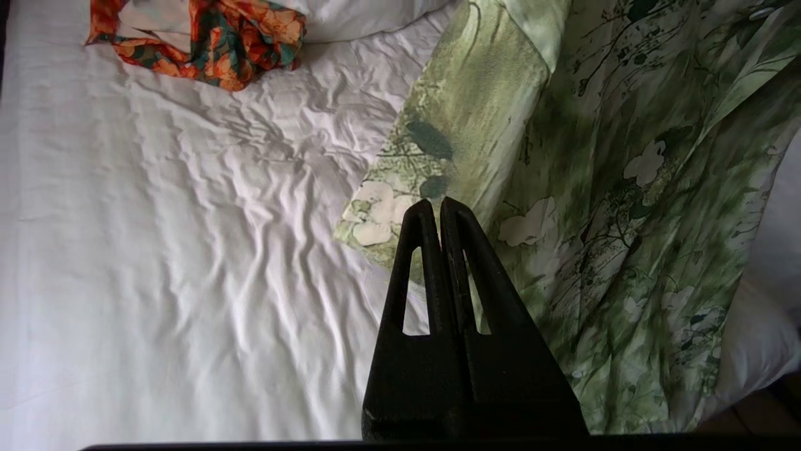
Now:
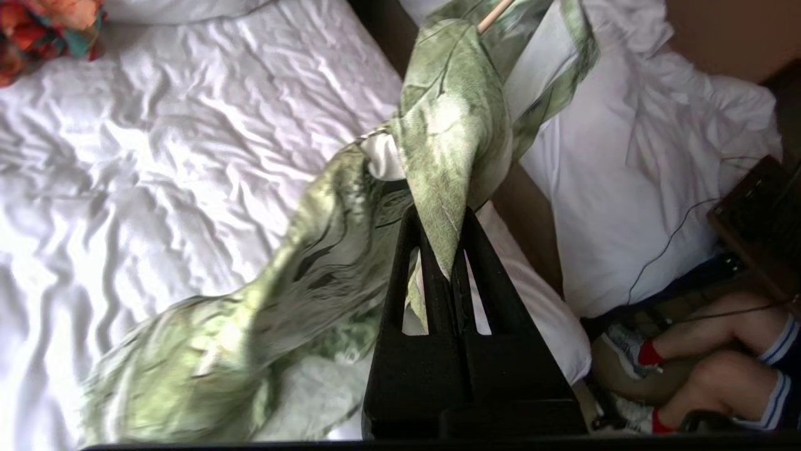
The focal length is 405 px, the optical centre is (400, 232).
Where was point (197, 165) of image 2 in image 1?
[369, 138]
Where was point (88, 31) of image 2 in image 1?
[294, 44]
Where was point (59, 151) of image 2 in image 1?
[272, 131]
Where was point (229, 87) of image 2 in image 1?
[392, 81]
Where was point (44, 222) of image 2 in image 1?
[264, 176]
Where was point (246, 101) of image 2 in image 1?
[406, 91]
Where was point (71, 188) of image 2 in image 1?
[280, 155]
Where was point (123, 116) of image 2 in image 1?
[315, 105]
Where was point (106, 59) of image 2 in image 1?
[302, 69]
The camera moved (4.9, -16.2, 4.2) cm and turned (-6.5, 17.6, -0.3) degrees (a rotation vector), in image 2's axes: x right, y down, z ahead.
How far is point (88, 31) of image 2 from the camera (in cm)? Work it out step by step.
Same point in image 1: (294, 44)
Lens distortion: small
With the camera's turn undone = (294, 44) rotated by (6.5, -17.6, 0.3) degrees = (132, -51)
Disparity in y = -51 - 31 = -82 px
Pixels from centre = -51 - 232 = -283 px
Depth = (focal length · move down - pixels from centre · move ahead) / disparity = (405 · (-16.2) - (-283) · 4.2) / (-82) = (-6561 - (-1188.6)) / (-82) = -5372.4 / (-82) = 65.5 cm
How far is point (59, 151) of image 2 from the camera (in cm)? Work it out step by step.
Same point in image 1: (272, 131)
Lens distortion: small
With the camera's turn undone = (272, 131) rotated by (6.5, -17.6, 0.3) degrees = (106, 57)
Disparity in y = 57 - 151 = -94 px
Pixels from centre = 57 - 232 = -175 px
Depth = (focal length · move down - pixels from centre · move ahead) / disparity = (405 · (-16.2) - (-175) · 4.2) / (-94) = (-6561 - (-735)) / (-94) = -5826 / (-94) = 62.0 cm
